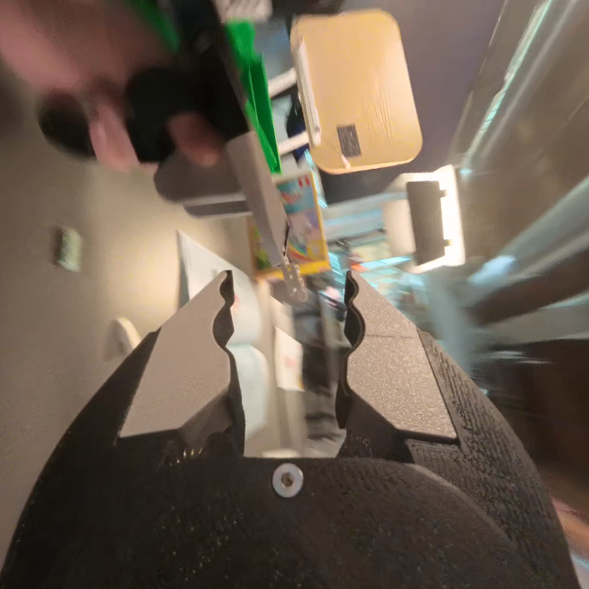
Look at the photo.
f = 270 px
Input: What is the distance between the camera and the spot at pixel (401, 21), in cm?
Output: 124.1 centimeters.
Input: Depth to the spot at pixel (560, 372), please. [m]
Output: 3.331 meters.
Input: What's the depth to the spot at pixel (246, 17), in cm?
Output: 16.9 centimeters.
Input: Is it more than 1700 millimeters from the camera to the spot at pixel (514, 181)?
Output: Yes.
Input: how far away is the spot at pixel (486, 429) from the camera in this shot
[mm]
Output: 63 millimeters.
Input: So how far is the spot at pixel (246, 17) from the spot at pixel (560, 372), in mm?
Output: 4719 millimeters.
